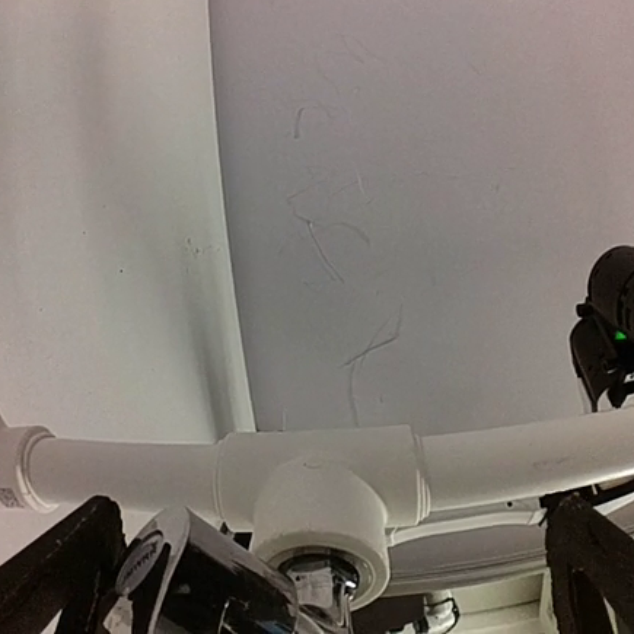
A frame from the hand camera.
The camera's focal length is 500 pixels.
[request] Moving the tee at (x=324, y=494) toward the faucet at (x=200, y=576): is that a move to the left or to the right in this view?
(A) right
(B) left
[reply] (B) left
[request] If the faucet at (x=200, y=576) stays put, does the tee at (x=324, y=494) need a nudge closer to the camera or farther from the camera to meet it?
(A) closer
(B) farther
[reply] (A) closer
